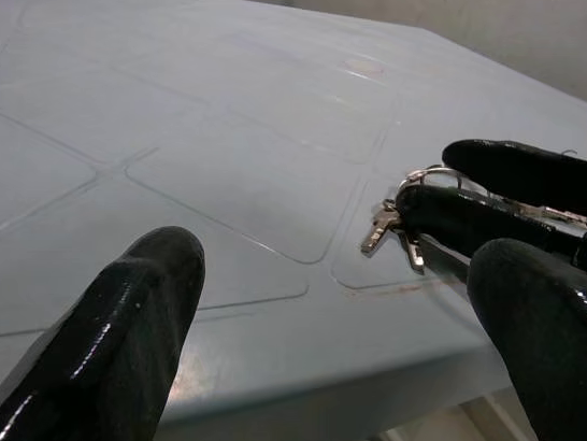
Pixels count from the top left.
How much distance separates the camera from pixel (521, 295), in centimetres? 8.2 cm
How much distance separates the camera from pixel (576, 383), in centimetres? 6.6 cm
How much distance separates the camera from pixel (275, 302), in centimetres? 15.8 cm
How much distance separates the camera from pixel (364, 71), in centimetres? 50.3 cm
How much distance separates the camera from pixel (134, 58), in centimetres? 37.6 cm
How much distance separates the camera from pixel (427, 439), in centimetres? 93.4 cm
